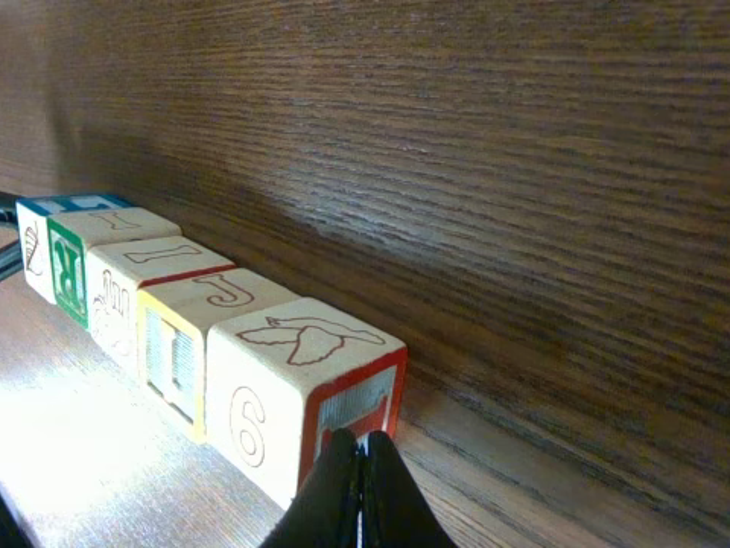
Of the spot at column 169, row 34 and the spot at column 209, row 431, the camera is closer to the spot at column 209, row 431.
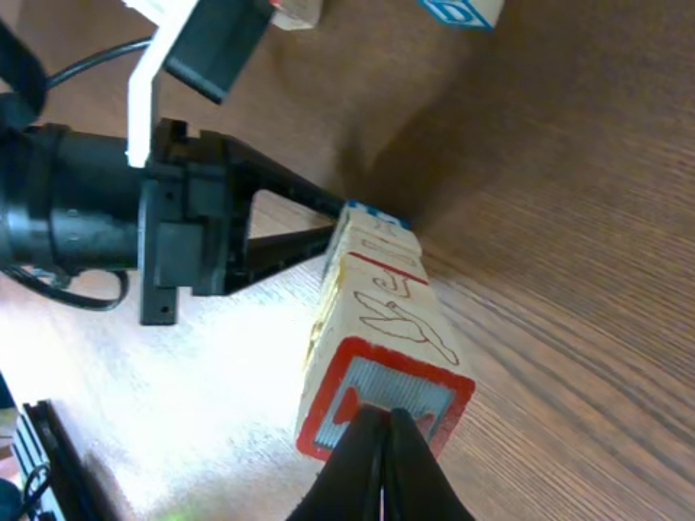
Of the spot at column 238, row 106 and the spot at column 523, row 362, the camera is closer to the spot at column 523, row 362.
